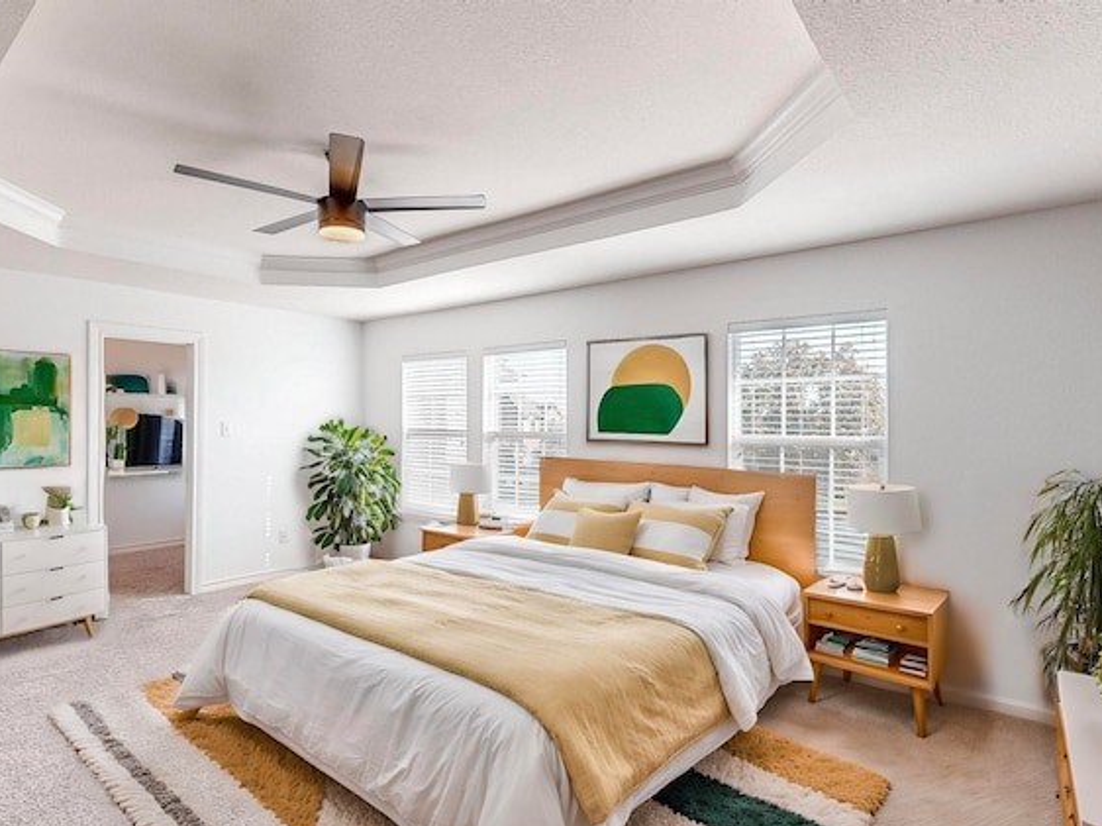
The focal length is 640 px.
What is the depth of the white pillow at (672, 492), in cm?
393.6
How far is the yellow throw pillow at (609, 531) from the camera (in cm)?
357.6
